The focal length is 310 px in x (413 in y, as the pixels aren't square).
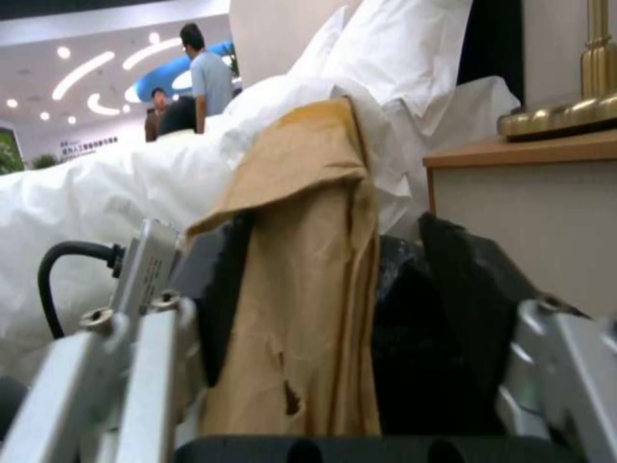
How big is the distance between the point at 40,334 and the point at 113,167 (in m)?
0.189

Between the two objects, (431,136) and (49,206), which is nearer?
(49,206)

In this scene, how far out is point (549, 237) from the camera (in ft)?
1.191

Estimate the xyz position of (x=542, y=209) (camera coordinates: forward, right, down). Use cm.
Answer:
(36.4, 27.1, -2.1)

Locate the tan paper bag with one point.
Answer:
(309, 256)

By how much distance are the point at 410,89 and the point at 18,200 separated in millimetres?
678

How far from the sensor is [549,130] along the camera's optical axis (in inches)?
14.74

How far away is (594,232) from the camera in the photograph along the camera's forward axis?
1.047 ft

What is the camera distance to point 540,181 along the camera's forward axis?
1.179 ft

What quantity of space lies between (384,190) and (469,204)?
12.8 cm

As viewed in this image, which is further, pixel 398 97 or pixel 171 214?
pixel 398 97

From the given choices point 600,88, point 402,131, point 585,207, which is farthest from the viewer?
point 402,131

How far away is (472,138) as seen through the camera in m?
0.683

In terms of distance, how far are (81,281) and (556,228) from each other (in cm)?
59.4

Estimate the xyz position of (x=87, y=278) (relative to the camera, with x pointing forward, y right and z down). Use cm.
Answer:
(42.1, -30.3, 4.5)

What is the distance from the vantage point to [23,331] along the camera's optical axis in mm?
395

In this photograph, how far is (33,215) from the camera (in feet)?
1.350

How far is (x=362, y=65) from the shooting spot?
0.771 m
